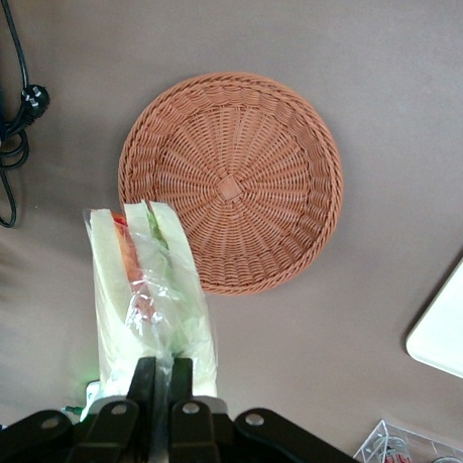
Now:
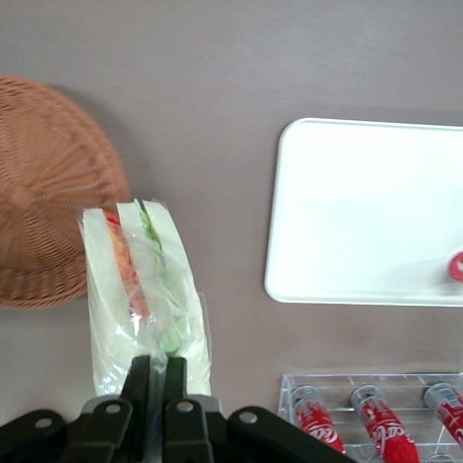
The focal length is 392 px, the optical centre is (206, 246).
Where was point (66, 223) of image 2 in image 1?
[261, 225]
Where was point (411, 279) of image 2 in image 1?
out of view
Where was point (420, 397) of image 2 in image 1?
out of view
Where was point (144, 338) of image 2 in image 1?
moved
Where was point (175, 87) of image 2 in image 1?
[414, 138]
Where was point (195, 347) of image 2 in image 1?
moved
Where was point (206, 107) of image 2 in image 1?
[434, 166]
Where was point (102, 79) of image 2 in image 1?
[351, 108]
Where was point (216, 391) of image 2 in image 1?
[311, 411]
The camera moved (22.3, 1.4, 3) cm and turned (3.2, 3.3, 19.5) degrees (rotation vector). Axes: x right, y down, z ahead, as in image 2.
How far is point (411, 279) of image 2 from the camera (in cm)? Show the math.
Same point in image 1: out of view, so can't triangulate
Depth by eye: about 59.5 cm
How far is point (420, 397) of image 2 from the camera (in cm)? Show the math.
Same point in image 1: out of view, so can't triangulate
Depth by eye: about 66.6 cm
